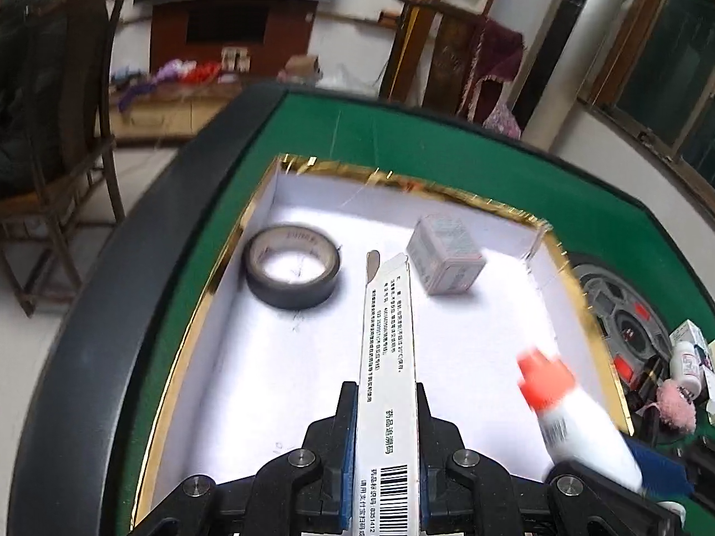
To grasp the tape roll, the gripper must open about 2 in.
